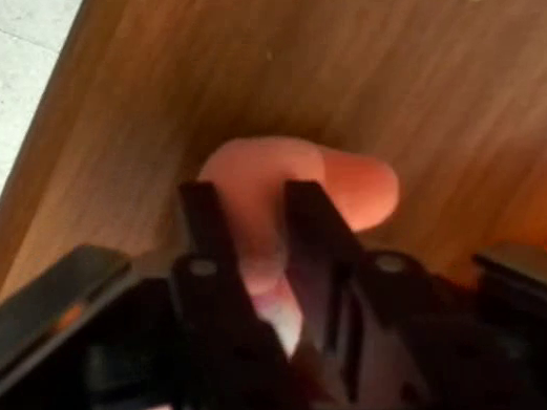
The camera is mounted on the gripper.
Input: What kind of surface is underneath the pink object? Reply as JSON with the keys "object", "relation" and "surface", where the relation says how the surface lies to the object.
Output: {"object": "pink object", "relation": "under", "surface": "brown wood-grain surface"}
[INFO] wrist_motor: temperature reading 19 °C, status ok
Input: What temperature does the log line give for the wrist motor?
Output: The log line gives a temperature of 19 °C.
Input: From where this photo was taken, how far away is the spot near 361,190 (centimetres)? Round it.
Output: 18 centimetres
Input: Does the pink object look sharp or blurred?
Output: The pink object looks blurred.
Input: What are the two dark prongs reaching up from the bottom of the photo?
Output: The gripper's fingers
